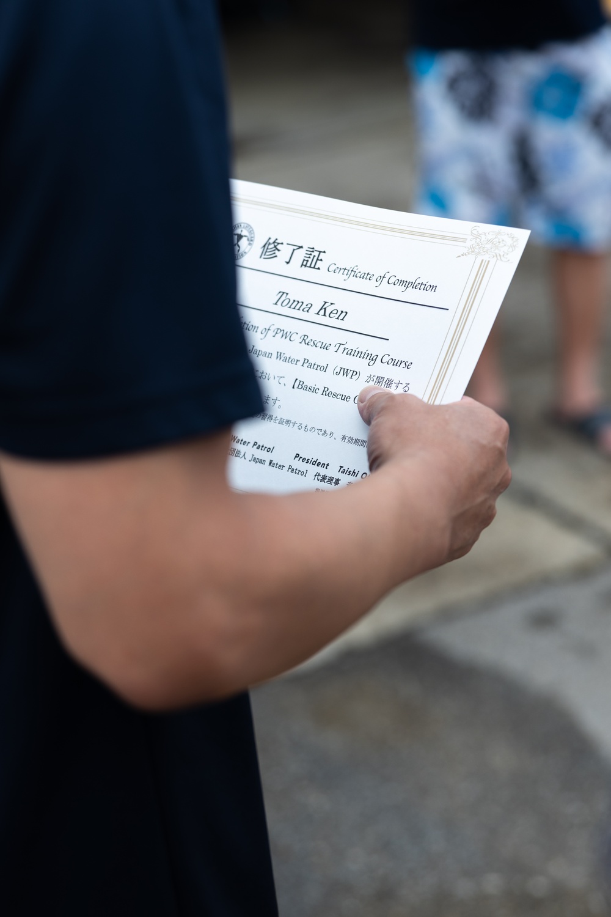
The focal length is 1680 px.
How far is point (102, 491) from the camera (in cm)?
87.2
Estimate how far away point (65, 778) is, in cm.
104.4
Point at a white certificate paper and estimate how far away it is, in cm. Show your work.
Location: (352, 324)
Edge pixels: (229, 478), (435, 219)
Apparent span = sqrt((435 - 229)**2 + (478 - 219)**2) = 331 px
True span ~ 22.5 cm
Distance from the camera = focal length * true span / apparent span = 1680 * 22.5 / 331 = 114.2 cm
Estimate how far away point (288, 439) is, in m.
1.146
